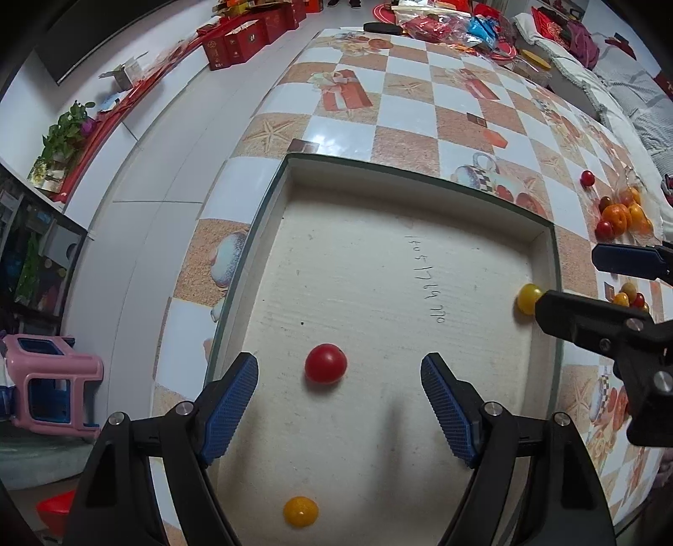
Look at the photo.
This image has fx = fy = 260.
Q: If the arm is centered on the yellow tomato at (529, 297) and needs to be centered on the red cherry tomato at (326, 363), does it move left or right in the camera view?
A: Left.
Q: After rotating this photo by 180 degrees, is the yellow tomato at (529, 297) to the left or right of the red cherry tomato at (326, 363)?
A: Left.
